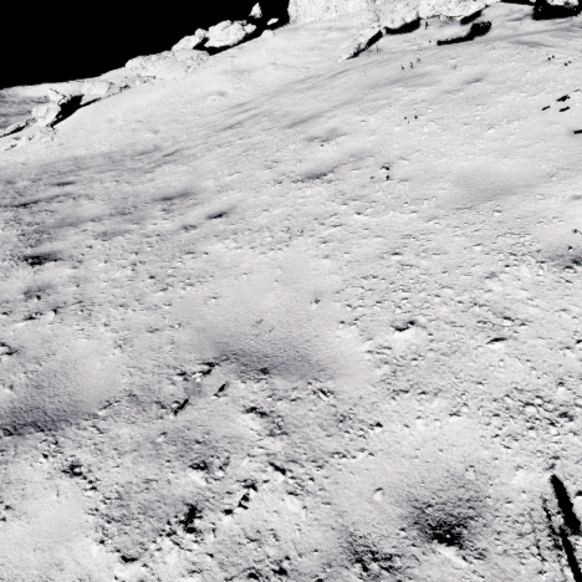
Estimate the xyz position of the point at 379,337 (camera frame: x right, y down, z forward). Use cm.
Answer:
(60, 31, 270)

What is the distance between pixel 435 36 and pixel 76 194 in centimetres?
957

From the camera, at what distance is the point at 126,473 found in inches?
91.7

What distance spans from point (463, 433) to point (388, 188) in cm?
287

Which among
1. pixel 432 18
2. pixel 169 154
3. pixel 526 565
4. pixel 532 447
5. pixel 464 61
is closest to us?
pixel 526 565

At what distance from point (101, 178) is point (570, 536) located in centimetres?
892

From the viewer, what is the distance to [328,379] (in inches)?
101

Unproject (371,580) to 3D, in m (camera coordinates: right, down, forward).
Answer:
(0.35, 1.27, 1.79)

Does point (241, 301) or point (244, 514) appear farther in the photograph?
point (241, 301)

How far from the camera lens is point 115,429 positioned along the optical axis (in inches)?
103

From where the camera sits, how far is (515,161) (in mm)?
4020

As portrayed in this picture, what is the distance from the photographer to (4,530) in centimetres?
218

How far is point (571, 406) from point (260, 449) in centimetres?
176

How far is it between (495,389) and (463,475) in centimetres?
55

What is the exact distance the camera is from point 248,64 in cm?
1259

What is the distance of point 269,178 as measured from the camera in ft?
18.0

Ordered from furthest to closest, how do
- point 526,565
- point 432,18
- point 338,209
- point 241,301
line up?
point 432,18, point 338,209, point 241,301, point 526,565

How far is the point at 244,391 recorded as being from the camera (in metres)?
2.67

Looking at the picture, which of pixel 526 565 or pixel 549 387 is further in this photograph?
pixel 549 387

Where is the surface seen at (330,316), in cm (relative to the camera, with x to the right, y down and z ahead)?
(30, 19, 300)

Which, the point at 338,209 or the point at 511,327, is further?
the point at 338,209

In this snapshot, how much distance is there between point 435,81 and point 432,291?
4.81 metres

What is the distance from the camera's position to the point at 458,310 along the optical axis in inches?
107
